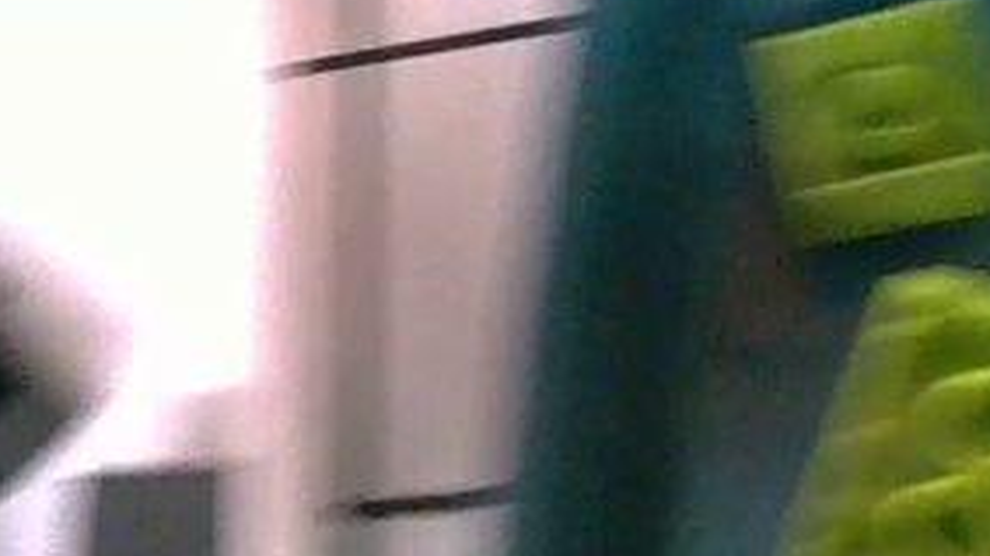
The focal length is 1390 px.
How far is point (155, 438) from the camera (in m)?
0.27
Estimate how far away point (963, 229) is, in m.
0.23
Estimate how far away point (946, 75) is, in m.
0.22
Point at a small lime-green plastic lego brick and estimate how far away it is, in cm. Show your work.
Position in the image: (897, 127)
Edges: (866, 14), (918, 225)
Span in pixels = √((918 - 866)² + (225 - 14)²) = 217 px
True span ≈ 3.7 cm
Depth = focal length · true span / span in pixels = 1390 · 3.7 / 217 = 23.7 cm
